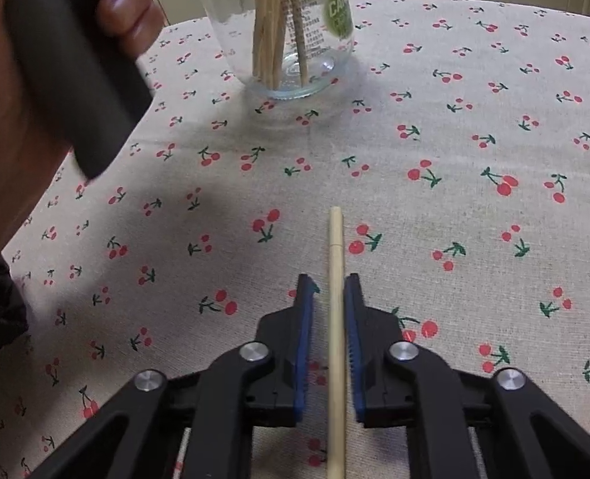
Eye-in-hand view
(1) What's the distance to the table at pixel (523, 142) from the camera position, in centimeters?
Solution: The distance from the camera to the table at pixel (523, 142) is 14.0 cm.
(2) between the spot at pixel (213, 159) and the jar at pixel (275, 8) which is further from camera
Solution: Of the two, the spot at pixel (213, 159) and the jar at pixel (275, 8), the farther is the spot at pixel (213, 159).
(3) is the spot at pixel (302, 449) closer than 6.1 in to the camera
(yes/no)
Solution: yes
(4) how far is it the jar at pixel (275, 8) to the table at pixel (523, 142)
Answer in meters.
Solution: The actual distance between the jar at pixel (275, 8) and the table at pixel (523, 142) is close to 0.144 m.
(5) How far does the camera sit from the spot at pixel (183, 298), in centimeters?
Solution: The spot at pixel (183, 298) has a depth from the camera of 15.1 cm.
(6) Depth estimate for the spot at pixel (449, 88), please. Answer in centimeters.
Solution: The depth of the spot at pixel (449, 88) is 17.2 cm.
